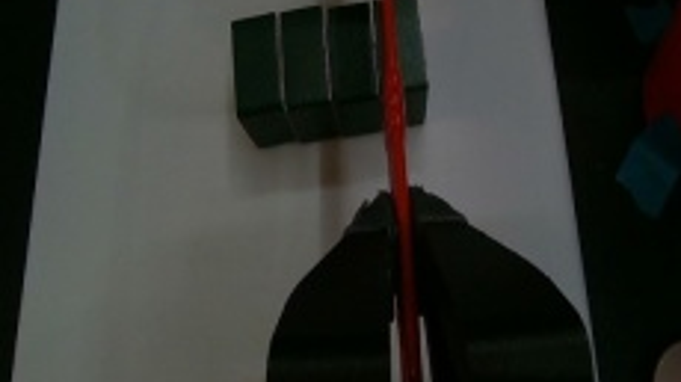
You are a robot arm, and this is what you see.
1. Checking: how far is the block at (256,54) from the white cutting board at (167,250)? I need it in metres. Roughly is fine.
0.09 metres
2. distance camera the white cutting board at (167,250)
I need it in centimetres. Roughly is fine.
23 centimetres
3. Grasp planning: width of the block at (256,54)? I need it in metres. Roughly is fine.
0.02 metres
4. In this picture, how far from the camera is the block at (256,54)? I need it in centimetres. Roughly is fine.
22 centimetres
